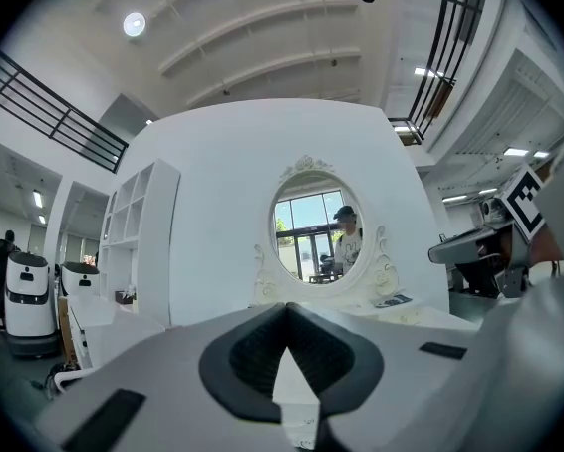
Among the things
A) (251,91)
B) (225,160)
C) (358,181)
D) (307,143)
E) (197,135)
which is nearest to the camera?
(358,181)

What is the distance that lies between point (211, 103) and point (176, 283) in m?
5.375

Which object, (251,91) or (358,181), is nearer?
(358,181)

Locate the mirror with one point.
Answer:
[313,235]

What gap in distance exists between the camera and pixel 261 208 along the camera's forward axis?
0.779m

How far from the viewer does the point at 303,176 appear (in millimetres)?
782

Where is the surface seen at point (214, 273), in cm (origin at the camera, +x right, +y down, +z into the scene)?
(-38.6, 27.4, 80.1)

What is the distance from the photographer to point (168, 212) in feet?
3.266

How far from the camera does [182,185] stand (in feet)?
3.541

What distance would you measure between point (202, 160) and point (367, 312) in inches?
55.72

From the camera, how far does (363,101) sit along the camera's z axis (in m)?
3.766

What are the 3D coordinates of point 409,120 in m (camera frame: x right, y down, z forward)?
(2.892, -2.429, 2.372)

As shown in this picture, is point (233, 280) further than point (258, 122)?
No

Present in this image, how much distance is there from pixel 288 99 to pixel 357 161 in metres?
0.844

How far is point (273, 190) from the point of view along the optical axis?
2.567 feet

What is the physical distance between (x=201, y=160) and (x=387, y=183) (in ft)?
4.297

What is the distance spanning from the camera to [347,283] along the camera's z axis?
58.1cm

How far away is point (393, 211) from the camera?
63.3 centimetres
